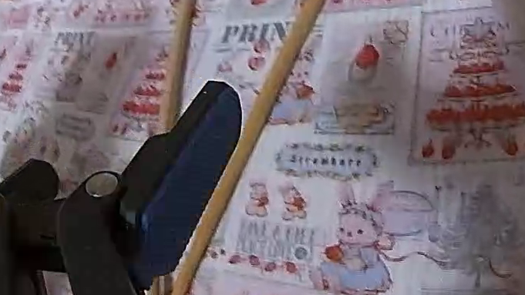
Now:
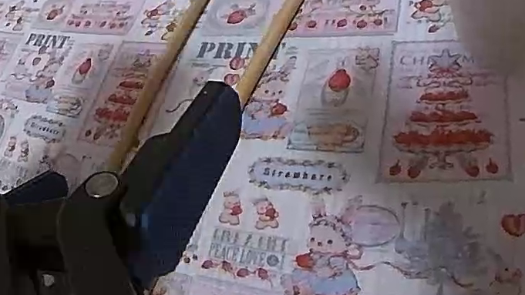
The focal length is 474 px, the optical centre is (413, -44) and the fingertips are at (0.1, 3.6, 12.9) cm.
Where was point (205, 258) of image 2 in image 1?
[232, 252]
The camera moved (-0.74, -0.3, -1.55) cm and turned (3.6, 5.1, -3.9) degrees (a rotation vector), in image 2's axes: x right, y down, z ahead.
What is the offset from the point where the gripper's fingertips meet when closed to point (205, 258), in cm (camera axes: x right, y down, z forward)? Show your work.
In image 1: (232, 252)
Lens distortion: too large to triangulate
Depth by eye ≈ 15.3 cm
Right of the camera ≈ -8.6 cm
Down from the camera ≈ 12.5 cm
Offset = (right, down, depth) - fingertips = (-8.6, 12.5, 15.3) - (0.1, 3.6, 12.9) = (-8.7, 8.9, 2.4) cm
Would the fingertips close on that exact spot? no
